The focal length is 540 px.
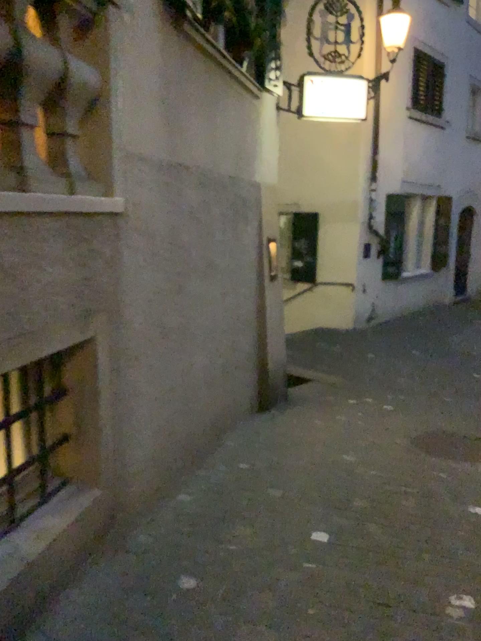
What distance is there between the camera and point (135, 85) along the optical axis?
8.02 feet

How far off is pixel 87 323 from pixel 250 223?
2.86 metres

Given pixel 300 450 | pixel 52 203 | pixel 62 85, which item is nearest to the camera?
pixel 52 203

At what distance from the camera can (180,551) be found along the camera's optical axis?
8.20ft

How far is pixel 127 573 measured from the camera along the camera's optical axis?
229 centimetres

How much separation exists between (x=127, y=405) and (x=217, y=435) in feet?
5.80

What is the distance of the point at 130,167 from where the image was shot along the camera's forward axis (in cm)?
246

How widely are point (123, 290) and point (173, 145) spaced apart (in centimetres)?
98

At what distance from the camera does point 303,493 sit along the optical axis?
326cm

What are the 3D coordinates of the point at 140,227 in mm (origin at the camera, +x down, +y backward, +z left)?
(-417, -2604, 483)

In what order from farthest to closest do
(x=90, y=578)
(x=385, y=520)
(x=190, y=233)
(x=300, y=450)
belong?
1. (x=300, y=450)
2. (x=190, y=233)
3. (x=385, y=520)
4. (x=90, y=578)

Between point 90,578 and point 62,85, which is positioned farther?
point 90,578

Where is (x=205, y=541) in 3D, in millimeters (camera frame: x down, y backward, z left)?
(1109, -2609, 166)

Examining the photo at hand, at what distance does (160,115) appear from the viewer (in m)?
2.76

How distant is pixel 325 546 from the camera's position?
2641mm

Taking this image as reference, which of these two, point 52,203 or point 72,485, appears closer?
point 52,203

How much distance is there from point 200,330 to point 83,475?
60.1 inches

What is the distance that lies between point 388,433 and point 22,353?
3592mm

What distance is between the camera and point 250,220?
4797 mm

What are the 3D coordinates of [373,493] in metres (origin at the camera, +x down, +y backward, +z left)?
(1.12, -3.33, -0.83)

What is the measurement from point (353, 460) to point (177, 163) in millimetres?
2420

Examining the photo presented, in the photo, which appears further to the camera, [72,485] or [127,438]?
[127,438]

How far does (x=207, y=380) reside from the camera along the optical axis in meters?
3.89
